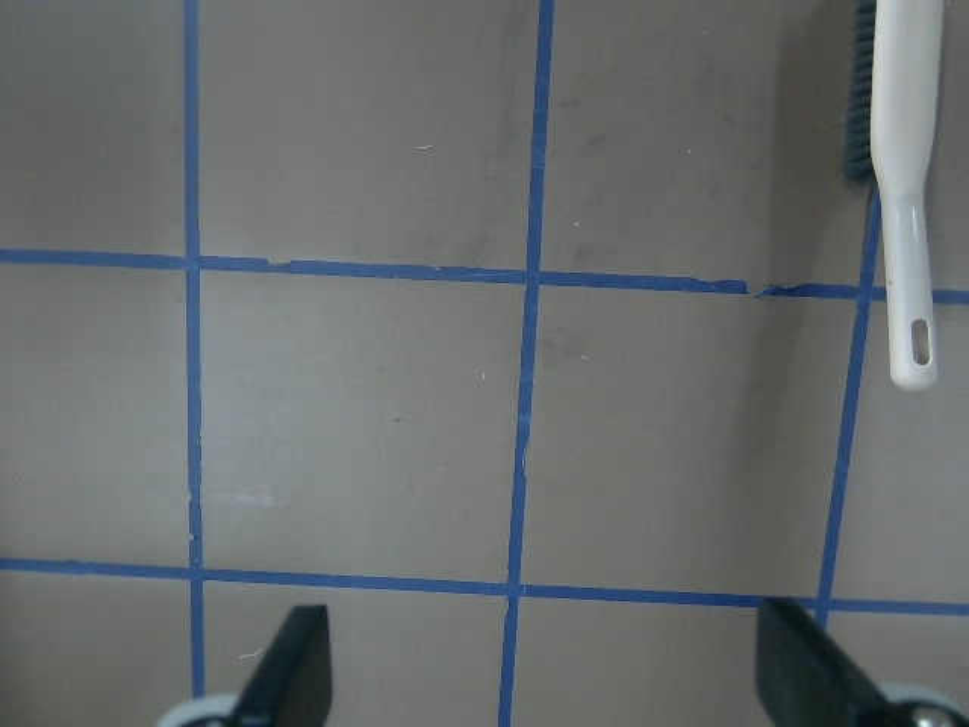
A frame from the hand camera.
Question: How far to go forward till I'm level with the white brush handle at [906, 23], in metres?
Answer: About 0.29 metres

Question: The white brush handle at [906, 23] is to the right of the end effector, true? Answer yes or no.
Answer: Yes

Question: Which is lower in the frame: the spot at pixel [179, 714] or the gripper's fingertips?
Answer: The spot at pixel [179, 714]

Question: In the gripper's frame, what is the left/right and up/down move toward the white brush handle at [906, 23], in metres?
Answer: Right 0.24 metres, up 0.24 metres

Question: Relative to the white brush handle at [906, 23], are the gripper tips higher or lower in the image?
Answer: Lower

